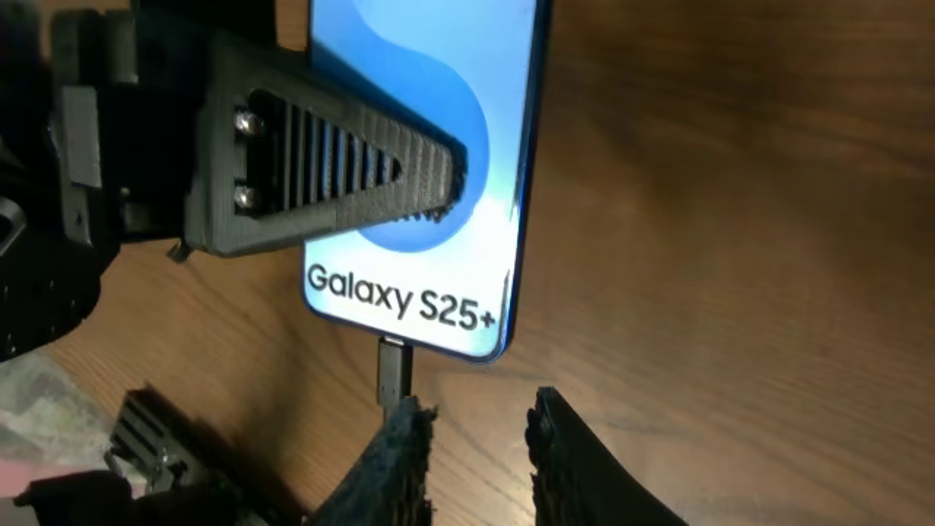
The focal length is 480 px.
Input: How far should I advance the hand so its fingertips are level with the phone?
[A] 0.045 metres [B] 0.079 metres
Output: A
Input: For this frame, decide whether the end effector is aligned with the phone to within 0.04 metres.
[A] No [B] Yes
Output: B
